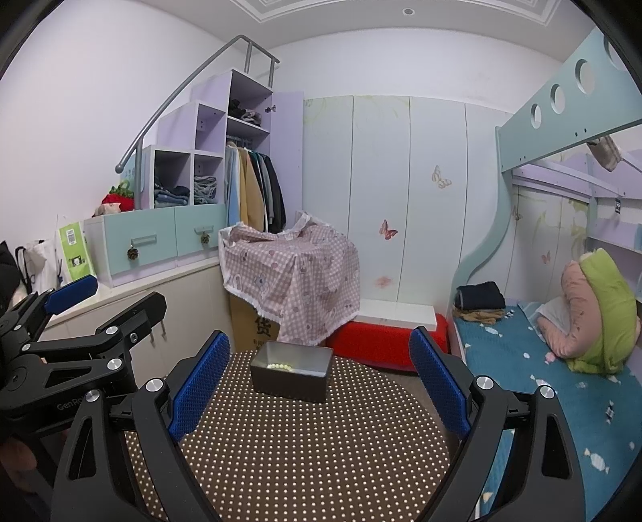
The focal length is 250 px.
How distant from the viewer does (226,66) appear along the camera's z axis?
1424 mm

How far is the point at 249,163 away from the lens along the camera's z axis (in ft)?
4.573

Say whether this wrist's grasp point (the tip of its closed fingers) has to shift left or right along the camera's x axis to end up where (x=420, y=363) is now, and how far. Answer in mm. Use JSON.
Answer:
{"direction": "right", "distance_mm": 46}

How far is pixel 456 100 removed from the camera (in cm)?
120.9

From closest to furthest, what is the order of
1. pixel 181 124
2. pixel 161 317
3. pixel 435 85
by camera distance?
1. pixel 161 317
2. pixel 181 124
3. pixel 435 85

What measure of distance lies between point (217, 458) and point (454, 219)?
168.1 cm

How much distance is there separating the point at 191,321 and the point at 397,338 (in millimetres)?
1144

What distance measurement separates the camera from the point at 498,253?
1.341 m

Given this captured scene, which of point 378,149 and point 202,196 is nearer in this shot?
point 202,196

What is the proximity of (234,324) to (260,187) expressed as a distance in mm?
857

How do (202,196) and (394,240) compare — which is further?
(394,240)

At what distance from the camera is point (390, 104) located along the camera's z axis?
4.567 feet

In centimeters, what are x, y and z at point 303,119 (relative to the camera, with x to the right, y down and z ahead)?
(-9.5, -107.7, 158.2)

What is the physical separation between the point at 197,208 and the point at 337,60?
1.531 metres

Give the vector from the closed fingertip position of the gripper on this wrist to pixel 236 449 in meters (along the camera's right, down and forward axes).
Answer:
(-0.124, 0.244, 0.163)

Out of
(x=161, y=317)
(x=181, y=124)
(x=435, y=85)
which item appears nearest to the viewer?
(x=161, y=317)

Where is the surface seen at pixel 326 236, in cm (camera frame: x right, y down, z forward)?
(6.3, -18.8, 151.9)

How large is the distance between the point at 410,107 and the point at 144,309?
1818 mm

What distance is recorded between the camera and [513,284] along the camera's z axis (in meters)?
1.331

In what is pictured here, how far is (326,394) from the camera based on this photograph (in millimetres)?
433

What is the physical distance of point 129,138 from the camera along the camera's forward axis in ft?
3.118

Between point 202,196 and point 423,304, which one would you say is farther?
point 423,304

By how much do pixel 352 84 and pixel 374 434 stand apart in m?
1.961

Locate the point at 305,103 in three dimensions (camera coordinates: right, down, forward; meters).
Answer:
(-0.078, -1.242, 1.593)

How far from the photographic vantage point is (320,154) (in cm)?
165.7

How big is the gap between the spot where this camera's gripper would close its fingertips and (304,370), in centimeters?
31.6

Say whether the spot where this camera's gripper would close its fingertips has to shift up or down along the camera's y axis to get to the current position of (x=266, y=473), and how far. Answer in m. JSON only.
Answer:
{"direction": "down", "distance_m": 0.253}
